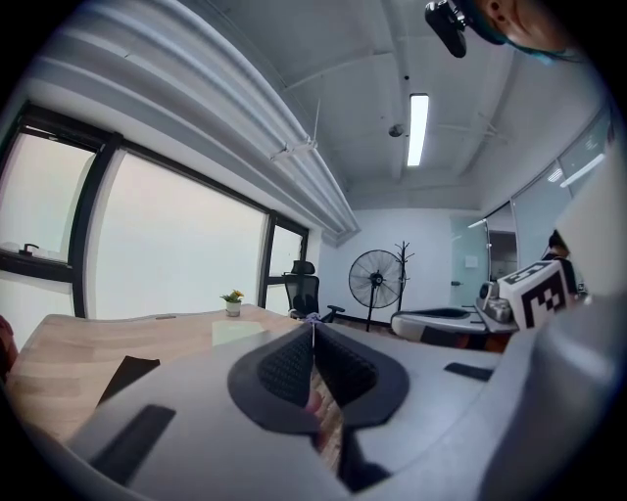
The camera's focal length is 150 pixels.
(1) Check if pixel (365, 119) is closer to camera than pixel (447, 279).
A. No
B. Yes
Solution: B. Yes
(2) What's the camera depth reading for pixel (319, 204)?
A. 1.36 m
B. 2.13 m
Solution: B. 2.13 m
(3) What's the depth to pixel (348, 156)?
A. 6.64 m
B. 2.71 m
C. 4.24 m
Solution: B. 2.71 m
(4) Tell me the depth offset from pixel (320, 196) to pixel (384, 217).
A. 0.16 m
B. 0.66 m
C. 1.33 m
D. 0.33 m
Solution: C. 1.33 m
(5) Depth of pixel (327, 174) from the viewer?
A. 2.51 m
B. 0.41 m
C. 1.37 m
D. 0.75 m
Solution: C. 1.37 m
